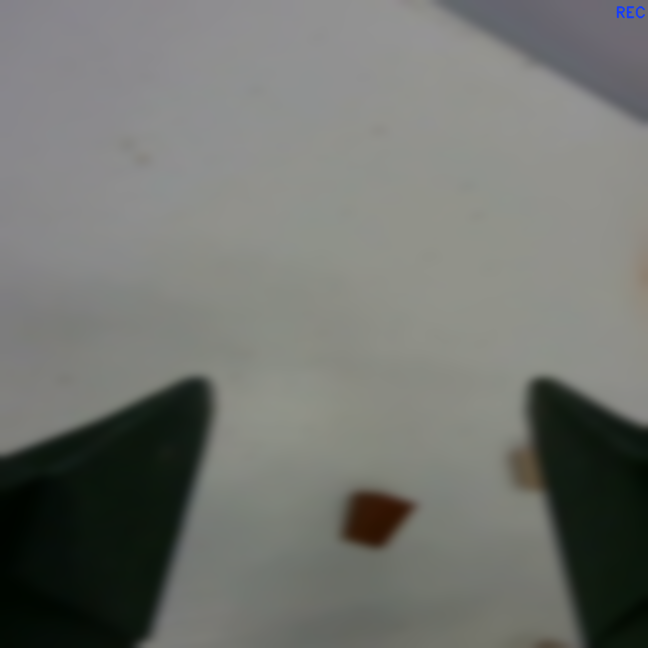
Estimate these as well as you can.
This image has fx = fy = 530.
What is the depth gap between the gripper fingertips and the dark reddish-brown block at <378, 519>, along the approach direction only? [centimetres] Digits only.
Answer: 4.7
